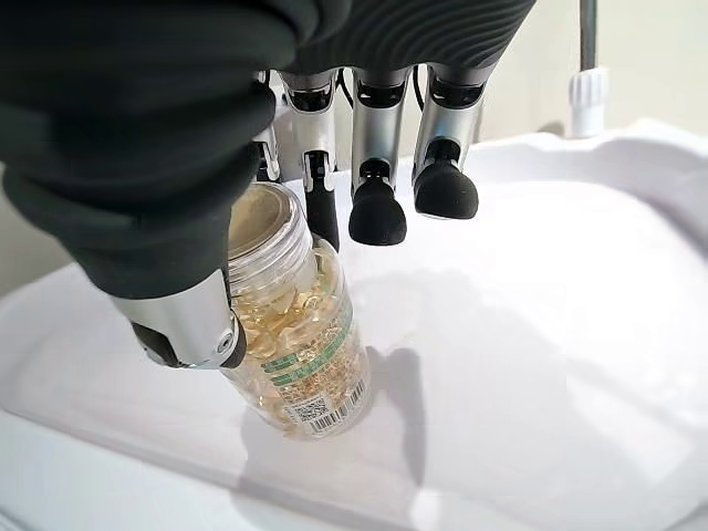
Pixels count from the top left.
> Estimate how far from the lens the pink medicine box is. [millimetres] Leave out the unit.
pink medicine box not found
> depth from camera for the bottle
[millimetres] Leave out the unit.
110
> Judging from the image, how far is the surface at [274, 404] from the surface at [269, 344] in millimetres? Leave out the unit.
29
